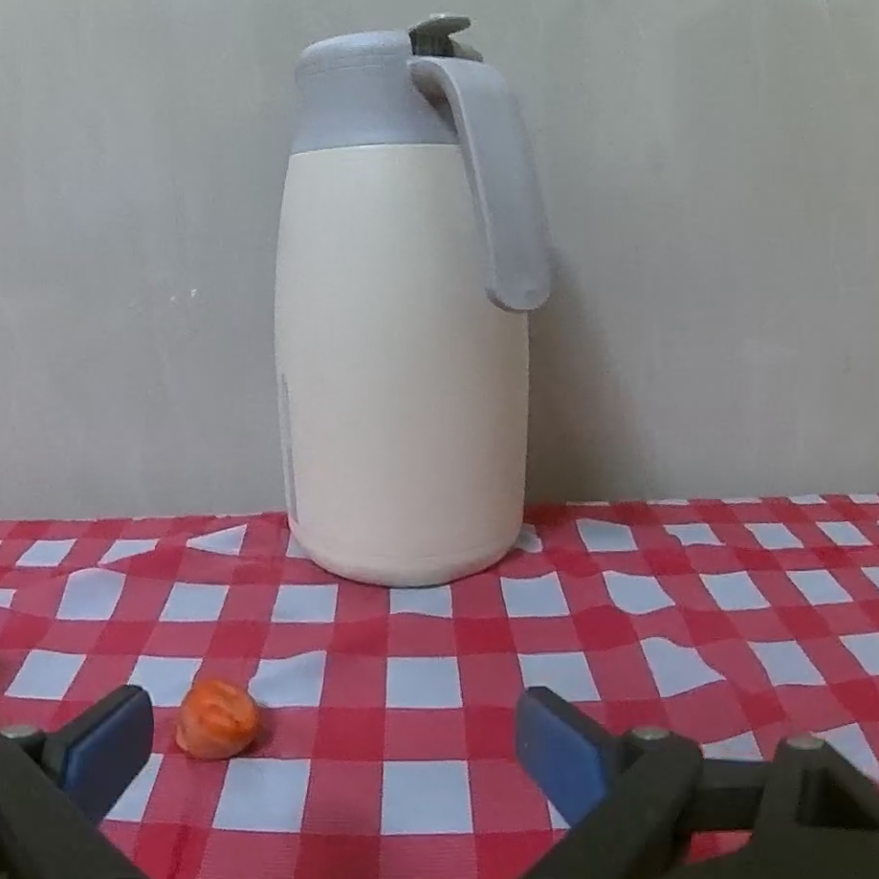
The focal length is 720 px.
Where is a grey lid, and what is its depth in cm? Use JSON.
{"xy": [367, 103], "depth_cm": 26.3}
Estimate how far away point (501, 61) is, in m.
0.352
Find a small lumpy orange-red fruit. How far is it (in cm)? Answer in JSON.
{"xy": [217, 719], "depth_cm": 24.2}
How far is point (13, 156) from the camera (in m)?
0.389
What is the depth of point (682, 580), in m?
0.334
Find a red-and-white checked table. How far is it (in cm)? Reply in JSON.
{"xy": [785, 646], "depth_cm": 27.6}
